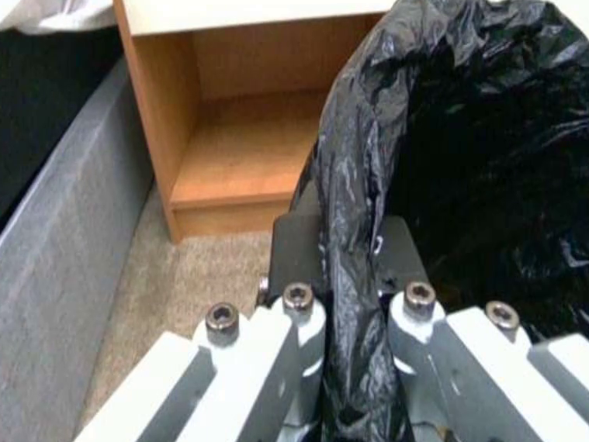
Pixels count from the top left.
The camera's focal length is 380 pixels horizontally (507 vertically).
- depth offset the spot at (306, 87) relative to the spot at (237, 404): 78 cm
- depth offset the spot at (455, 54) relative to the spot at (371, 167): 3 cm
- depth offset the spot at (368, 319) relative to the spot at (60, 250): -35 cm
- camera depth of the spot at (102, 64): 65 cm
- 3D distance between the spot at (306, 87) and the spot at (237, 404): 82 cm
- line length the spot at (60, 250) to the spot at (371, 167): 44 cm
